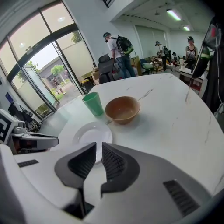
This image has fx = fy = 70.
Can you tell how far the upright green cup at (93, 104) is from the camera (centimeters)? The upright green cup at (93, 104) sits about 24.0 centimeters away.
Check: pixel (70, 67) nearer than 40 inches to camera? no
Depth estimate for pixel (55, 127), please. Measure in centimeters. 156.3 centimeters.
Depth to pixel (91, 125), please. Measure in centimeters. Depth: 24.5 centimeters.
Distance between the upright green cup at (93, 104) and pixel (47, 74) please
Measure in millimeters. The distance is about 3338 millimeters.
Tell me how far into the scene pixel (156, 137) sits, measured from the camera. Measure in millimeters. I'd estimate 167 millimeters.
